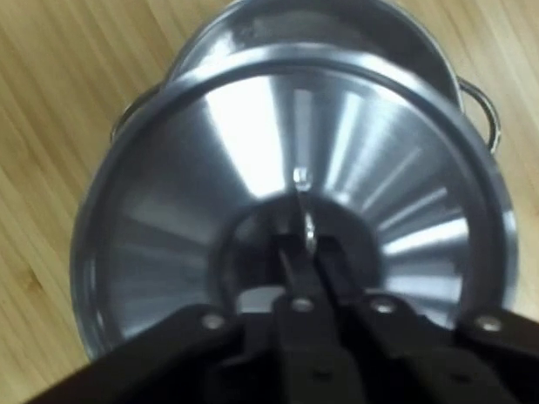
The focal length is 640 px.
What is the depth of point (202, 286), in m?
0.172
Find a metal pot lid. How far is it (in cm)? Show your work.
Position in the image: (297, 123)
Edges: (79, 210), (498, 172)
Size in the image = sqrt((498 - 79)^2 + (210 - 172)^2) = 421 px
Actual size: about 11.0 cm
Depth = focal length * actual size / size in the image = 640 * 11.0 / 421 = 16.7 cm
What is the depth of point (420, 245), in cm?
17.0
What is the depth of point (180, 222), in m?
0.171
